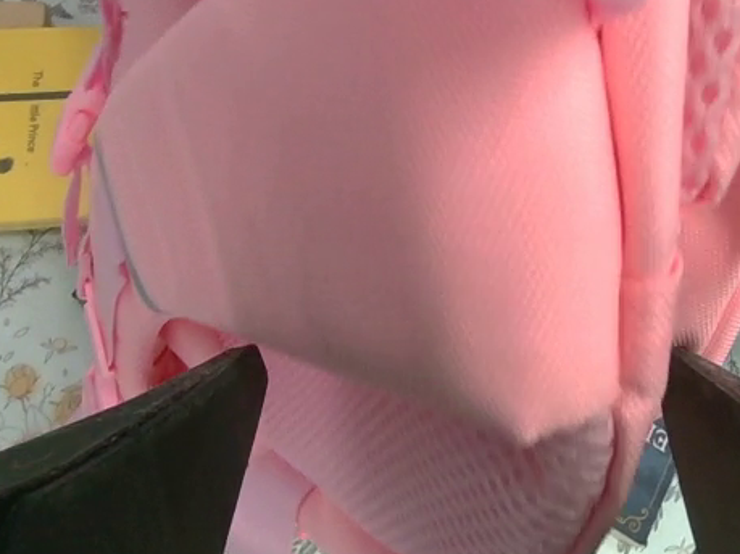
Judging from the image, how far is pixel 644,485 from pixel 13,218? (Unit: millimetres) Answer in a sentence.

The segment joining pixel 644,485 and pixel 13,218 has a length of 437 millimetres.

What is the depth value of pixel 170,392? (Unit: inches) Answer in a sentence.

Relative to the camera, pixel 170,392 sits at a depth of 4.6 inches.

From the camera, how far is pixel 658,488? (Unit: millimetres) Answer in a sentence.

Pixel 658,488 is at a depth of 440 millimetres.

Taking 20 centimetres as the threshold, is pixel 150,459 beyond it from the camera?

Nope.

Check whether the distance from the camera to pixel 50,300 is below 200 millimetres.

Nope.

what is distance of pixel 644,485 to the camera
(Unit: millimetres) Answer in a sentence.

Looking through the camera, pixel 644,485 is about 439 millimetres away.

